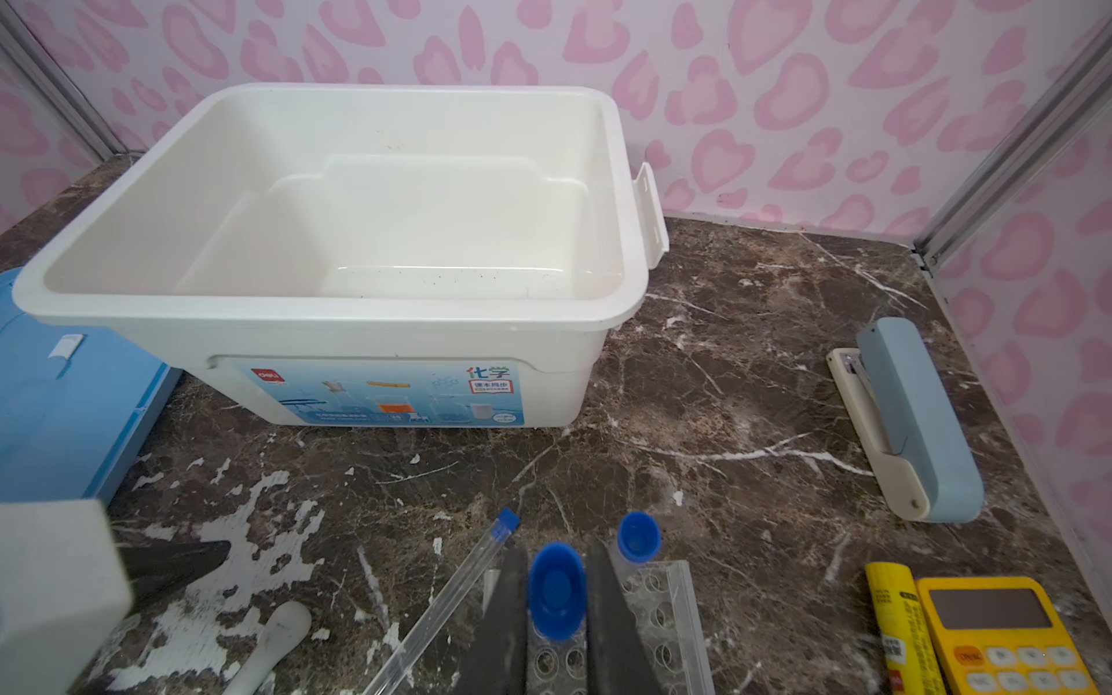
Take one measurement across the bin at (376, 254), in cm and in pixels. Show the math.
True size ~ 26.0 cm
Edges: (338, 425), (342, 85)
Apparent size = sqrt((342 - 338)**2 + (425 - 85)**2) = 340 px
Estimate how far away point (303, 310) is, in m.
0.19
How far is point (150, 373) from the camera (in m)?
0.36
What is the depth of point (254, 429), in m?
0.34
